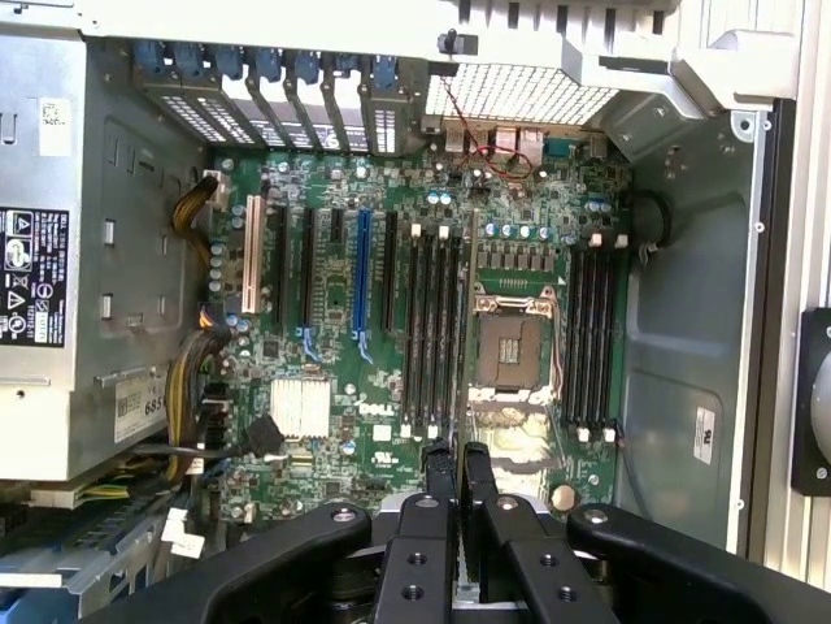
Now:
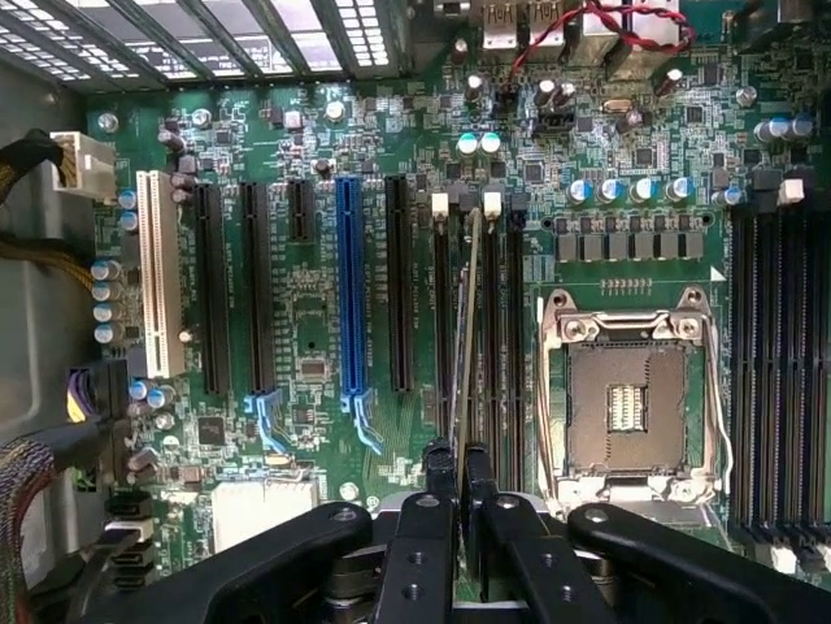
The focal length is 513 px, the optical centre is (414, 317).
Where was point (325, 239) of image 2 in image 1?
[349, 243]
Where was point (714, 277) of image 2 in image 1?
[560, 282]
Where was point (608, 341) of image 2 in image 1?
[501, 312]
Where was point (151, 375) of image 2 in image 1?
[243, 310]
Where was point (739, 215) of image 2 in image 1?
[573, 250]
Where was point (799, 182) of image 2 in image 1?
[599, 235]
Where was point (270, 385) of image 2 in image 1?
[310, 323]
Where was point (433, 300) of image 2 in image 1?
[407, 282]
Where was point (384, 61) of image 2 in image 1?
[392, 150]
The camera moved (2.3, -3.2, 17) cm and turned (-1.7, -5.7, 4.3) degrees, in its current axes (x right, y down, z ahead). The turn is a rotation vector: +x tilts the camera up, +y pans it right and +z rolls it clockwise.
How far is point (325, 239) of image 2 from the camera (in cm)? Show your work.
Same point in image 1: (349, 243)
Lens distortion: small
Without the rotation = (349, 243) rotated by (1.7, 5.7, -4.3) degrees = (394, 231)
Parallax in x = 394 - 325 = 69 px
Pixels from centre = 394 - 414 = -20 px
Depth = (focal length * move right - pixels from centre * move ahead) / parallax = (513 * 2.3 - (-20) * 17) / 69 = (1179.9 - (-340)) / 69 = 1519.9 / 69 = 22.0 cm
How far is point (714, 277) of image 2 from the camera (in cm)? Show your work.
Same point in image 1: (560, 282)
Lens distortion: small
Without the rotation = (560, 282) rotated by (1.7, 5.7, -4.3) degrees = (614, 252)
Parallax in x = 614 - 714 = -100 px
Pixels from centre = 614 - 414 = 200 px
Depth = (focal length * move right - pixels from centre * move ahead) / parallax = (513 * 2.3 - 200 * 17) / (-100) = (1179.9 - 3400) / (-100) = -2220.1 / (-100) = 22.2 cm
